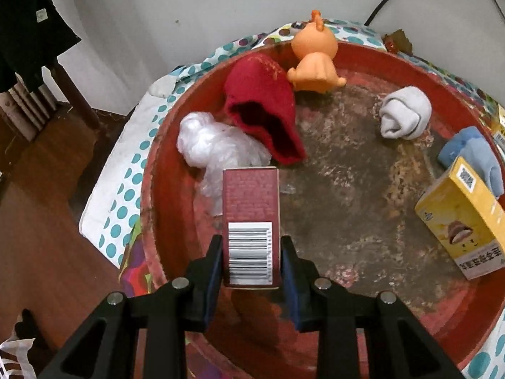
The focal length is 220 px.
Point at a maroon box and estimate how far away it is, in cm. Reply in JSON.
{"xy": [251, 197], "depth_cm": 11.1}
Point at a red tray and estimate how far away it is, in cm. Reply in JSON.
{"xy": [251, 341], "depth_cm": 10.5}
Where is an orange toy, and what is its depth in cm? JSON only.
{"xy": [314, 46], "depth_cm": 16.5}
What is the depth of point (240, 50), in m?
0.410
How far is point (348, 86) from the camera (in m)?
0.216
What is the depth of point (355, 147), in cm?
17.2
